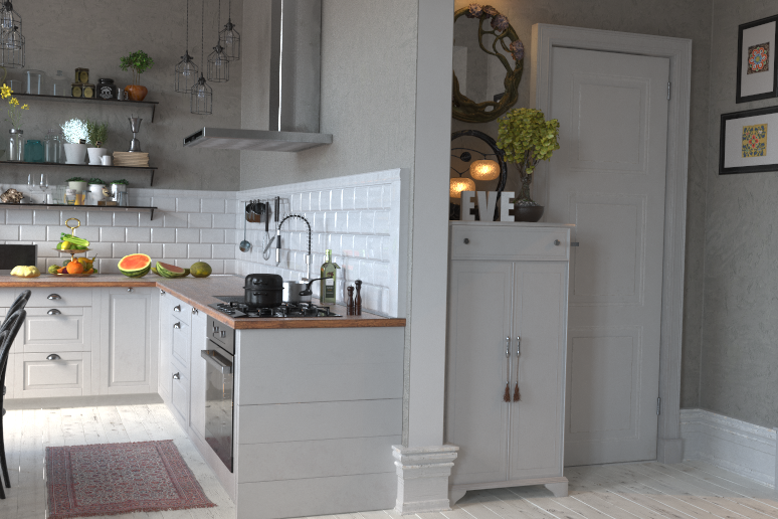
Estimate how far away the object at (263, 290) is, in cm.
398.7
